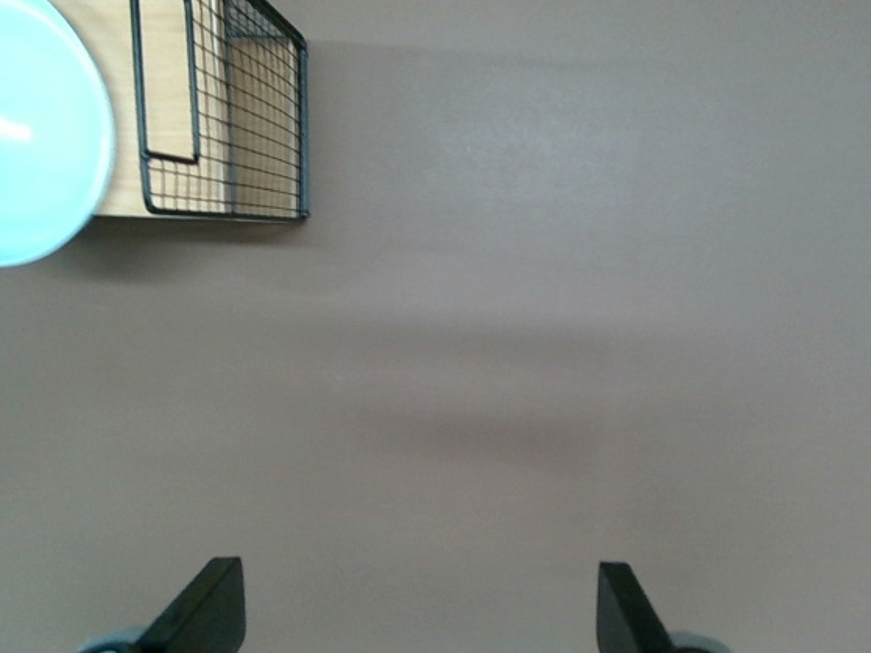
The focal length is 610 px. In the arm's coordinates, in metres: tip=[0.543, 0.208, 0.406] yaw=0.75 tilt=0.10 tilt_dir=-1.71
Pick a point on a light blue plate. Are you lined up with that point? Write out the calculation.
Light blue plate: at (38, 112)
Where the gripper would land: (486, 342)
Error right in the picture ≈ -0.287 m
Error up in the picture ≈ 0.179 m
Picture right, in the arm's axes = (cos(yaw), sin(yaw)) = (cos(0.75), sin(0.75)) = (0.732, 0.682)
Picture up, in the arm's axes = (-sin(yaw), cos(yaw)) = (-0.682, 0.732)
Move = error right * picture right + error up * picture up = -0.287 * (0.732, 0.682) + 0.179 * (-0.682, 0.732) = (-0.332, -0.065) m
Goal = tip + move = (0.543, 0.208) + (-0.332, -0.065) = (0.211, 0.143) m
Distance to move = sqrt((-0.332)^2 + (-0.065)^2) = 0.338 m
Lined up (within 0.02 m)? 0.338 >= 0.02, so no
